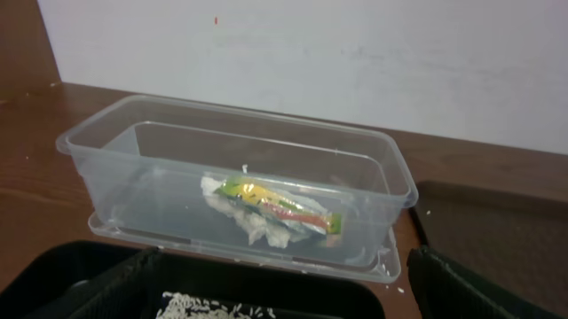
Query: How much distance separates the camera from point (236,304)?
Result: 25.1 centimetres.
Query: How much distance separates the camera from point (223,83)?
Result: 60.4 centimetres.
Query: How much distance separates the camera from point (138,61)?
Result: 59.8 centimetres.
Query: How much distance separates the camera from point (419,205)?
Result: 39.5 centimetres.
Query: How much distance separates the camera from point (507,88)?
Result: 55.2 centimetres.
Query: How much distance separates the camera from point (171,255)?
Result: 24.1 centimetres.
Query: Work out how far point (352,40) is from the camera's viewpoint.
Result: 53.6 centimetres.
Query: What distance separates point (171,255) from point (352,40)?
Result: 47.8 centimetres.
